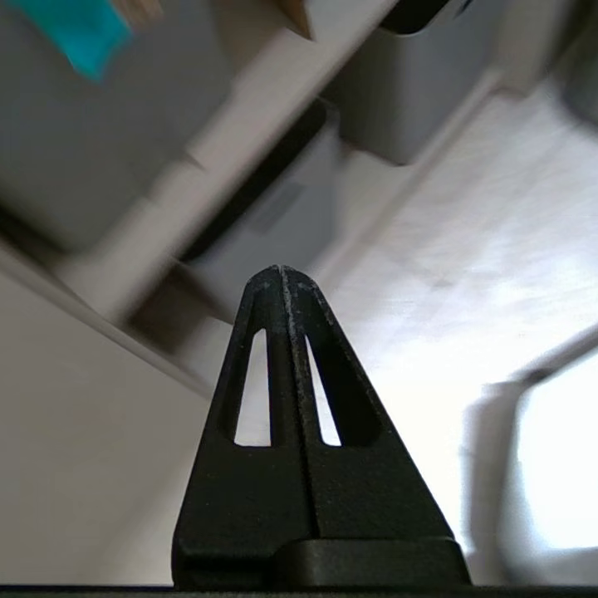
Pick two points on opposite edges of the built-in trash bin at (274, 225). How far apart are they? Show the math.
True size ≈ 24.6 cm
Opposite edges: (213, 299), (338, 151)
Apparent size = sqrt((338 - 213)^2 + (299 - 151)^2) = 194 px
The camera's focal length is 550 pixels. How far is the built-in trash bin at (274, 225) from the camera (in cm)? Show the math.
Depth = focal length * true size / apparent size = 550 * 24.6 / 194 = 69.7 cm
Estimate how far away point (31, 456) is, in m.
0.504
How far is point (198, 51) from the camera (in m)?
0.461
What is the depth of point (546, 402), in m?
0.568
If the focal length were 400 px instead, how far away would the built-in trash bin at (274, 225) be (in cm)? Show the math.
Depth = focal length * true size / apparent size = 400 * 24.6 / 194 = 50.7 cm
